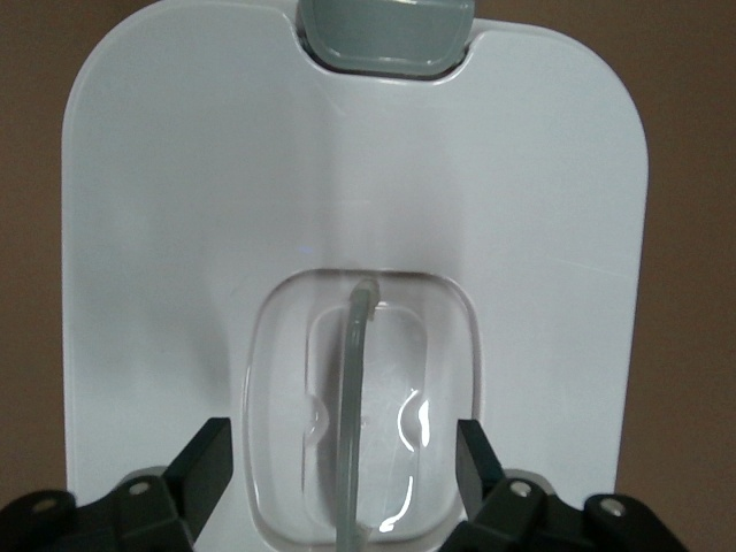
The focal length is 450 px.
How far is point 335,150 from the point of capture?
168 mm

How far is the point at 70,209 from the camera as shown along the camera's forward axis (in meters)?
0.163

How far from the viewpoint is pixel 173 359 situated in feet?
0.568

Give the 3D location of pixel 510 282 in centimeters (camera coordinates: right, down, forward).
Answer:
(5.7, 0.1, 18.2)

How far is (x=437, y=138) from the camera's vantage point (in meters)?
0.171

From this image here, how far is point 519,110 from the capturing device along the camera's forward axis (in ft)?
0.568

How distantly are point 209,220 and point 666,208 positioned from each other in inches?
9.67

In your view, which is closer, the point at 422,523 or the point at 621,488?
the point at 422,523

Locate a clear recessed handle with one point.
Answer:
(355,391)

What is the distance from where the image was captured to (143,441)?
0.176m

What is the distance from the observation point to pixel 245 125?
16.4 cm

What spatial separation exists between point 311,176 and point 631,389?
0.232 m

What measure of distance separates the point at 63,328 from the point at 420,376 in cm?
14.0

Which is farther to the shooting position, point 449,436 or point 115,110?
point 449,436

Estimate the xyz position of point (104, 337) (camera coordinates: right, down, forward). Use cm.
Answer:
(-10.3, 2.2, 17.0)

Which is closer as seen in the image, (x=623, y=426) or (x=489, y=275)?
(x=489, y=275)

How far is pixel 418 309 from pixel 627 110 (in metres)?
0.117

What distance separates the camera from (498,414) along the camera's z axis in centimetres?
19.0
